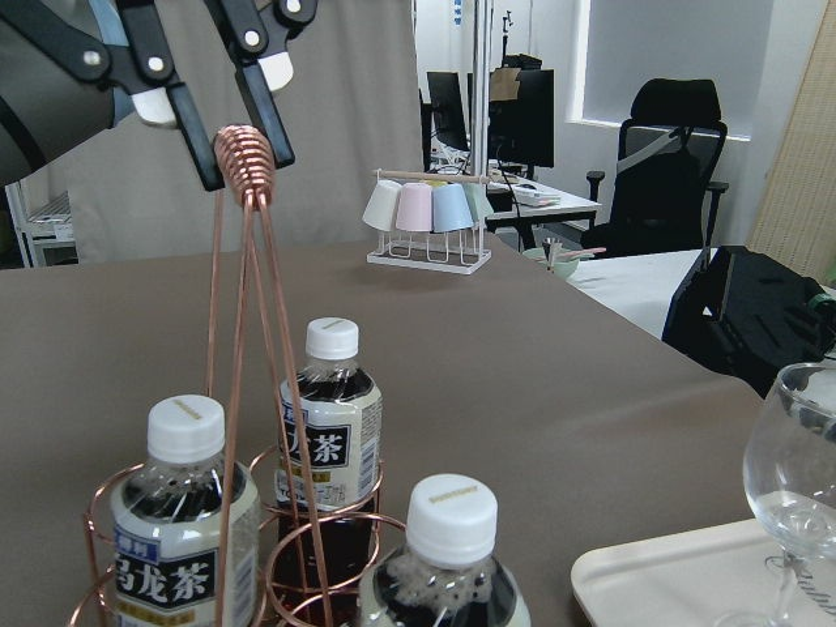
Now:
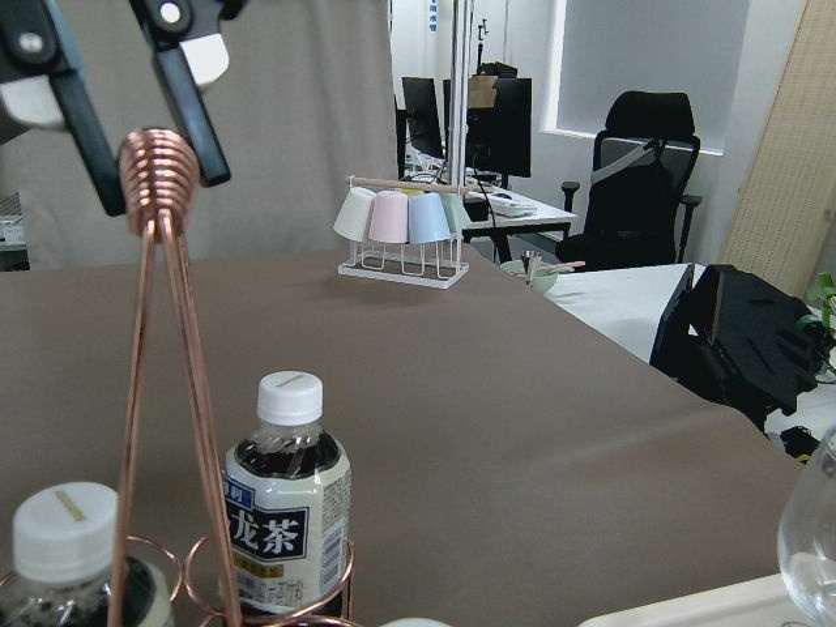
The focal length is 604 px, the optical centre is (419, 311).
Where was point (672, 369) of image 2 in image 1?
[681, 343]
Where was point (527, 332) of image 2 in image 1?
[545, 313]
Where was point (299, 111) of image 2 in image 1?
[328, 109]
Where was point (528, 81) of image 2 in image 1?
[550, 73]
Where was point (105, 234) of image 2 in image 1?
[147, 230]
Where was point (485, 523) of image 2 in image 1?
[502, 475]
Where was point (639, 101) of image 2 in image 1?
[664, 88]
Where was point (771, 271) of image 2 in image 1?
[799, 256]
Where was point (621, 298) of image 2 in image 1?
[641, 282]
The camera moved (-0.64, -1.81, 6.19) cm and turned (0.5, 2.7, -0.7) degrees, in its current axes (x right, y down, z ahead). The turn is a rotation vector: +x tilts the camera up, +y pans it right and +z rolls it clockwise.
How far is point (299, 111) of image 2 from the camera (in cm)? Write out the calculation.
Match in image 1: (328, 109)
Lens distortion: small
Without the rotation = (328, 109) rotated by (-0.5, -2.7, 0.7) degrees = (301, 112)
Disparity in x = 301 - 299 = 2 px, too small to triangulate
Depth by eye ≈ 176.5 cm
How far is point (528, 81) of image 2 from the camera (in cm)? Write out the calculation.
Match in image 1: (550, 73)
Lens distortion: small
Without the rotation = (550, 73) rotated by (-0.5, -2.7, 0.7) degrees = (523, 83)
Disparity in x = 523 - 528 = -5 px, too small to triangulate
Depth by eye ≈ 197.7 cm
